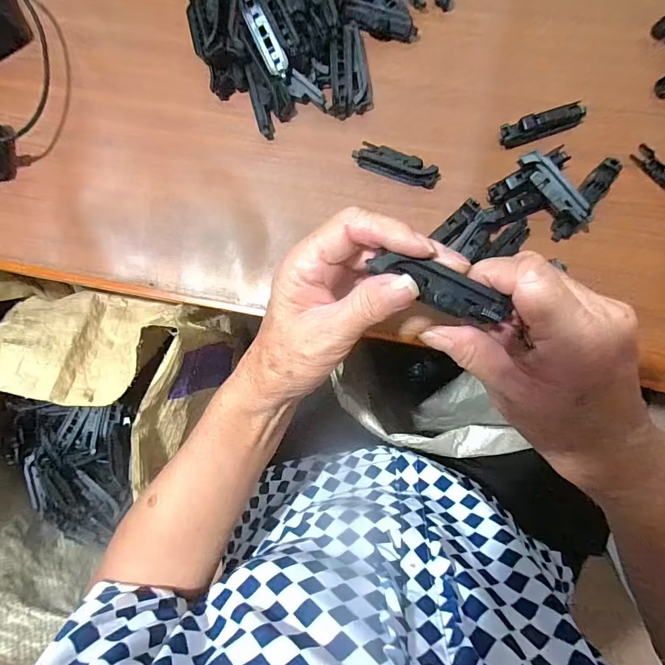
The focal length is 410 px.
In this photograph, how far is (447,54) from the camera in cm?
37.8

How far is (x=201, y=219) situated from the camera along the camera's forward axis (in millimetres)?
384

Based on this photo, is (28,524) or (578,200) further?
(28,524)

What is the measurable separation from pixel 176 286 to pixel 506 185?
1.016 feet

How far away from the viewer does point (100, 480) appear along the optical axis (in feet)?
1.57

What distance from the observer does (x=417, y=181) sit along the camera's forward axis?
1.201ft

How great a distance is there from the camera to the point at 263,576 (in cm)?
26.8

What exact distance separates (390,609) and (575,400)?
0.17 m

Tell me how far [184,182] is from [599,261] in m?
0.38

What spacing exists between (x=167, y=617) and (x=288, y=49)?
1.453 feet

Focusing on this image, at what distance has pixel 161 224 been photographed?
1.253 ft

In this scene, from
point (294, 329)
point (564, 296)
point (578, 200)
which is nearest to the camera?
point (564, 296)

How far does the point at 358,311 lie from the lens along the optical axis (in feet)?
0.66

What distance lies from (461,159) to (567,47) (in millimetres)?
133

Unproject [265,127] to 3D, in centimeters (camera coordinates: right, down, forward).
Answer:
(-6.1, -18.7, 37.7)

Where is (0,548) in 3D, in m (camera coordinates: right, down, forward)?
(-0.375, 0.244, 0.442)

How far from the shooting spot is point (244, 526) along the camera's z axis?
0.44 m

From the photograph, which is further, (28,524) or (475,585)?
(28,524)

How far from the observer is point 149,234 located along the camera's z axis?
382 millimetres

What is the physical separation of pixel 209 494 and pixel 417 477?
202 millimetres

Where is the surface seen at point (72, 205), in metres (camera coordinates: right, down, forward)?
(-0.249, -0.121, 0.387)

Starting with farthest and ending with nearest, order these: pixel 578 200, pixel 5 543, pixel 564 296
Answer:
pixel 5 543 > pixel 578 200 > pixel 564 296

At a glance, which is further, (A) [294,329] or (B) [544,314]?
(A) [294,329]
